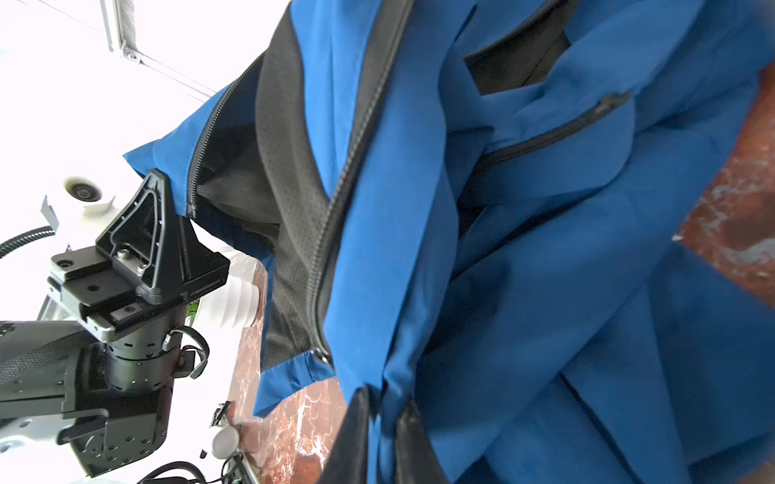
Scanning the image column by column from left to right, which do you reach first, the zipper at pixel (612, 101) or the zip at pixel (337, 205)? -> The zip
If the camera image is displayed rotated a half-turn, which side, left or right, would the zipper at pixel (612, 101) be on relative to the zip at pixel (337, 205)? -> Left
